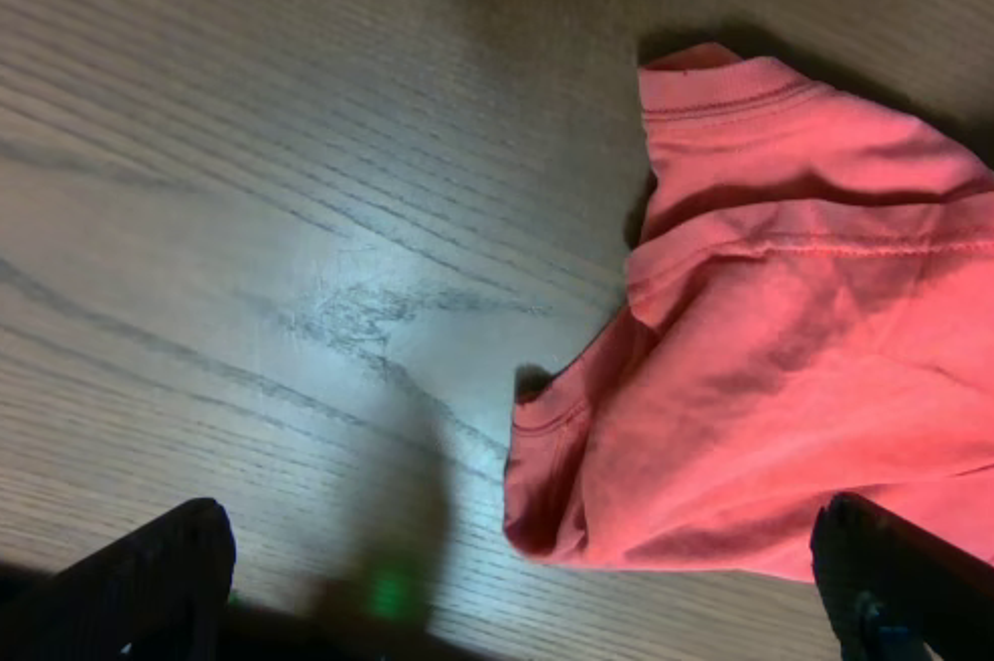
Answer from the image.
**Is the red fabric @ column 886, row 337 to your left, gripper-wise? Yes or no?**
no

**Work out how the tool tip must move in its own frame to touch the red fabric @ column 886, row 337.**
right 0.136 m / down 0.048 m / forward 0.143 m

